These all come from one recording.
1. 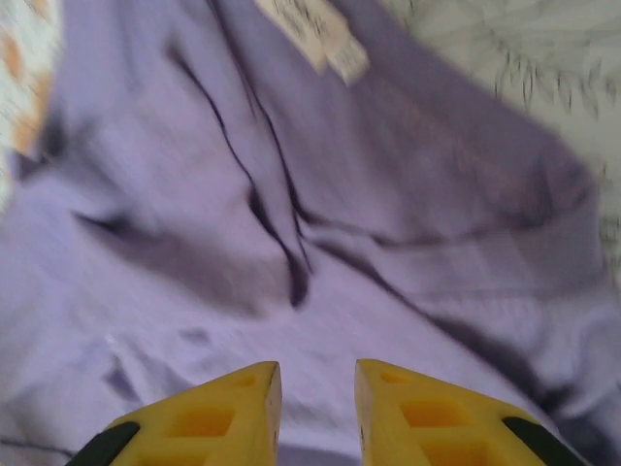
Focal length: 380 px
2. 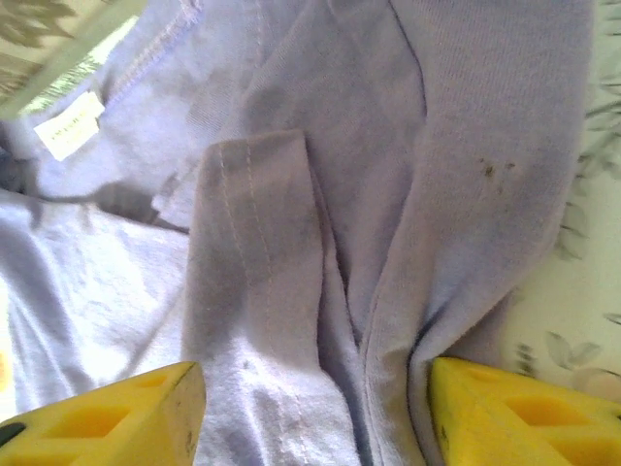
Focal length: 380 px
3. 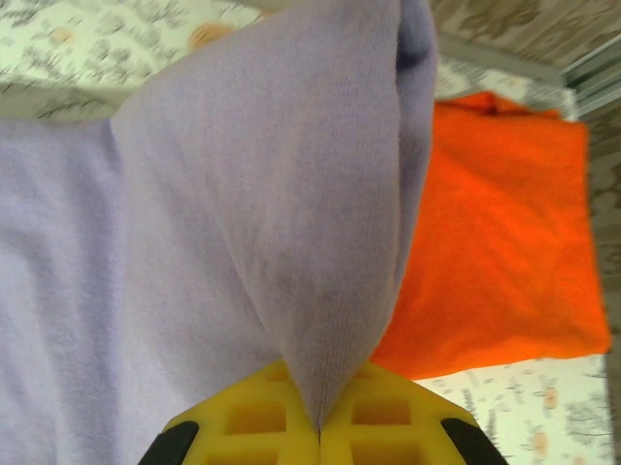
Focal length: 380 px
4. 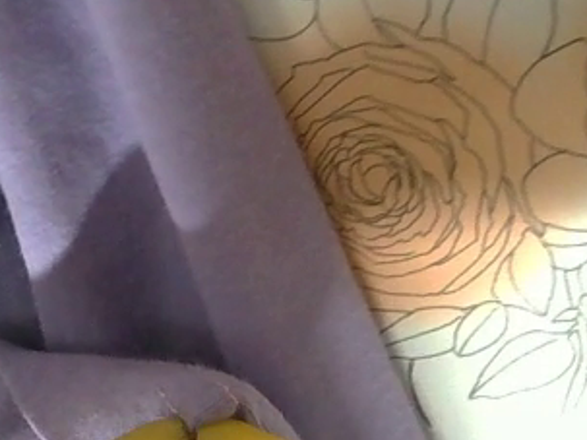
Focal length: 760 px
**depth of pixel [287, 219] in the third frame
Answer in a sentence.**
It's roughly 8.3 centimetres from the lens.

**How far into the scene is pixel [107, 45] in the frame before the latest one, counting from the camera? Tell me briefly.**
Somewhere near 24.3 centimetres.

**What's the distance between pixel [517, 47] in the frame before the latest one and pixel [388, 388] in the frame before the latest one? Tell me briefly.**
Estimated: 41.0 centimetres.

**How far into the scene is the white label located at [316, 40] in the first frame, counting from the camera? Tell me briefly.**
Around 12.7 centimetres.

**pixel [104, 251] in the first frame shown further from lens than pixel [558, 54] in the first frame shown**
Yes.

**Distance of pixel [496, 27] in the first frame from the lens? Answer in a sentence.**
That's 10.1 centimetres.

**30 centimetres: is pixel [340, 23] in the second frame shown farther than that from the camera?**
No.

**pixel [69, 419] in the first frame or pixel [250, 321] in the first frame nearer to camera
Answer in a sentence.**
Pixel [250, 321] in the first frame is closer.

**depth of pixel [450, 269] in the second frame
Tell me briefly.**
Close to 8.6 centimetres.

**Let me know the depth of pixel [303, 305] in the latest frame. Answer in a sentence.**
It's about 10.9 centimetres away.

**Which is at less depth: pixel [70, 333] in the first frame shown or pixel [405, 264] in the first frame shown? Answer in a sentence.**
Pixel [405, 264] in the first frame shown is closer.

